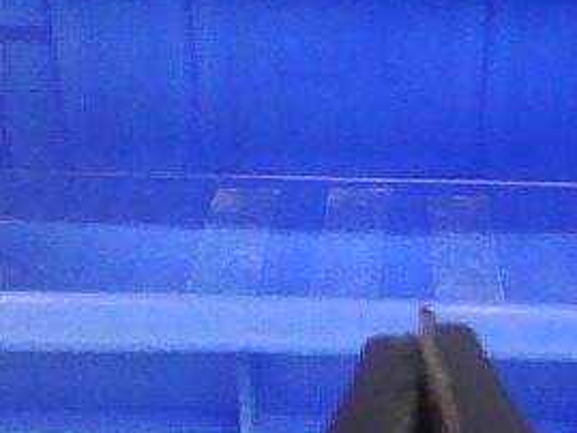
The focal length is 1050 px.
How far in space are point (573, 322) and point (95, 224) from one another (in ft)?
1.130

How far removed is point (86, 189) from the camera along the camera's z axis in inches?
20.57

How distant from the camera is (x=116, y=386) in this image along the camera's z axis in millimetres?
198

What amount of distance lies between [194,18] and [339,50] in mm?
68

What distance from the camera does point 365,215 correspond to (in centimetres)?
49.8

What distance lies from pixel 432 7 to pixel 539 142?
89mm

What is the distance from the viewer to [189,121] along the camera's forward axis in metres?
0.511

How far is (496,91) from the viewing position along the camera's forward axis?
489 mm

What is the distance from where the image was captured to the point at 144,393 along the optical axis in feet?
0.650

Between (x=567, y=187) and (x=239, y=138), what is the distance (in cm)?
16.3

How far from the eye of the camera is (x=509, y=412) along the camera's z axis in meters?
0.094

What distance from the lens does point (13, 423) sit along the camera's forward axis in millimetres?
204

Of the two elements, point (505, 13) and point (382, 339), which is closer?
point (382, 339)

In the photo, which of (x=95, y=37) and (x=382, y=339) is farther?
(x=95, y=37)

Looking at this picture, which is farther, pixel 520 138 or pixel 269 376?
pixel 520 138

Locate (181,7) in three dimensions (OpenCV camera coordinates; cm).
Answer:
(-4.8, -9.5, 47.9)

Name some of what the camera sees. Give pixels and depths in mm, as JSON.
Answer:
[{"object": "box", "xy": [367, 320], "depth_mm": 187}]

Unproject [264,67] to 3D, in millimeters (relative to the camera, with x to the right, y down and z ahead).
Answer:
(-11, -69, 492)
